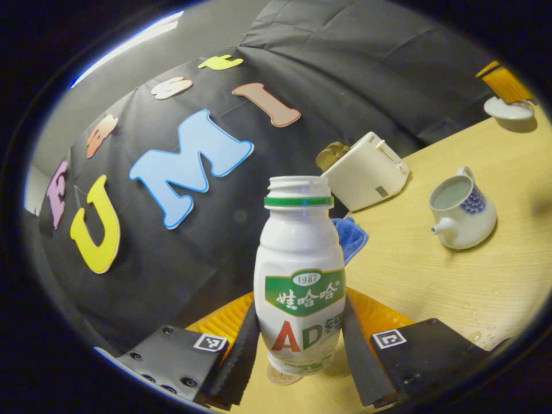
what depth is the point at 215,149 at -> 564 millimetres
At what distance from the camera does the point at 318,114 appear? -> 692 millimetres
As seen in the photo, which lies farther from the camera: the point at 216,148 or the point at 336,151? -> The point at 216,148
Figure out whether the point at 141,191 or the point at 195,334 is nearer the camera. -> The point at 195,334
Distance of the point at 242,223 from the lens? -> 546 millimetres
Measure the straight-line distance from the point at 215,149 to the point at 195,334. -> 596 millimetres
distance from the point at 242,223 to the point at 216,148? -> 290 millimetres
